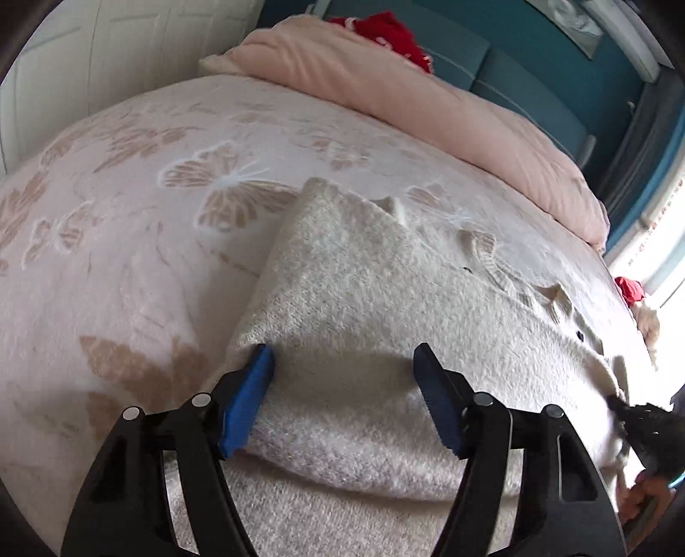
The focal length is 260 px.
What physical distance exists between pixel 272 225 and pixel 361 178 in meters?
0.139

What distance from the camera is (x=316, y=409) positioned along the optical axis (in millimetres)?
97

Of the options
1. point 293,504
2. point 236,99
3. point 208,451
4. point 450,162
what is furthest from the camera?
point 450,162

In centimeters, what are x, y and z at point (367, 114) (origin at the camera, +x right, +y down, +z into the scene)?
(6.0, -38.1, 52.2)

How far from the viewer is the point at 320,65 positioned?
18.11 inches

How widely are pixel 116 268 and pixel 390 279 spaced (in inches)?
6.28

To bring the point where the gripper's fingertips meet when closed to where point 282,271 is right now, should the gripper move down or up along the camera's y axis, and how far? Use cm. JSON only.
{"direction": "up", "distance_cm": 3.8}

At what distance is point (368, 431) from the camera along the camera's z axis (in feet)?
0.316

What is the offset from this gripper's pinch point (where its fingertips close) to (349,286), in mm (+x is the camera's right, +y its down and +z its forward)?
(5, -31, 3)

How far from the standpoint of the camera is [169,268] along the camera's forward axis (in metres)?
0.126

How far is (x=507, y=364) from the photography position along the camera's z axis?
0.135 meters

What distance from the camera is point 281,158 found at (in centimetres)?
24.4

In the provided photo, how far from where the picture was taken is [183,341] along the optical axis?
107 mm

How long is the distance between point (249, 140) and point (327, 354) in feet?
0.822

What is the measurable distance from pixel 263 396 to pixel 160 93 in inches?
20.15

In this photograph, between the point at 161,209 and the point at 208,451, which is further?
the point at 161,209

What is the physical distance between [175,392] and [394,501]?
10.8 centimetres

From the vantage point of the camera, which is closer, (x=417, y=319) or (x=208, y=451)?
(x=208, y=451)

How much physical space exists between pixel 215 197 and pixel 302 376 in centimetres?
14.7

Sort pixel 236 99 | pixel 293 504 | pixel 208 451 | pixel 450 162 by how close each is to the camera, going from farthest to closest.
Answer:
pixel 450 162, pixel 236 99, pixel 293 504, pixel 208 451

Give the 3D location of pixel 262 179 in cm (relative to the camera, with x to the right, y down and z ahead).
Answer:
(-6.8, -8.6, 20.9)

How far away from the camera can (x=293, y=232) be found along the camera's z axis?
0.483ft

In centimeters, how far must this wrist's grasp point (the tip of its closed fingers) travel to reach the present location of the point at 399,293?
4.2

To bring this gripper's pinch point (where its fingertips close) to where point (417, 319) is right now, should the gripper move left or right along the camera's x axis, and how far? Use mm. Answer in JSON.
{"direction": "right", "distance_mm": 40}

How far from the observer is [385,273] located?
14.5 cm

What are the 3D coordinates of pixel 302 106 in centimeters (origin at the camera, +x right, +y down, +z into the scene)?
(-7.1, -31.9, 40.7)

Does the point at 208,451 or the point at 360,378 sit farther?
the point at 360,378
